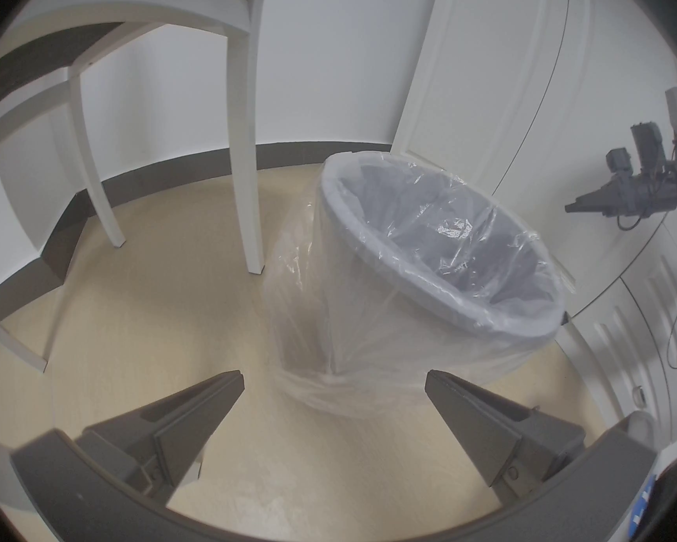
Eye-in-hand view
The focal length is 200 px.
Prompt: What's farther from the viewpoint: the spot at pixel <200, 327> or the spot at pixel <206, 225>?
Response: The spot at pixel <206, 225> is the more distant one.

Prompt: Which has the larger depth value, the spot at pixel <296, 456> or the spot at pixel <254, 334>?
Response: The more distant is the spot at pixel <254, 334>.

Prompt: between the spot at pixel <258, 310> and the spot at pixel <229, 215> which is further from camera
Response: The spot at pixel <229, 215> is further.

Prompt: Distance of the spot at pixel <359, 147> from the lens?
Response: I'd estimate 835 millimetres.

